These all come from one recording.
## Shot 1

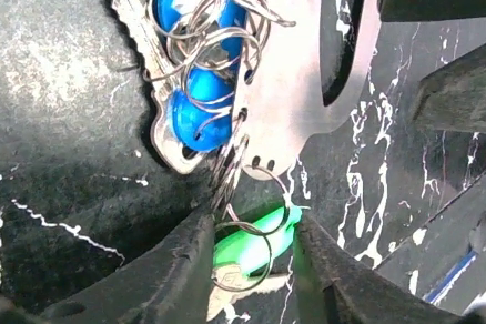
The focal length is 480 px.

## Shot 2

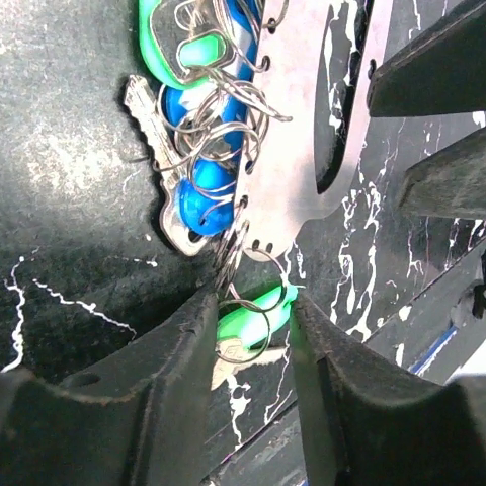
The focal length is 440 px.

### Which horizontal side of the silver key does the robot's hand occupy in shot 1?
right

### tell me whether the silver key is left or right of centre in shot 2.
left

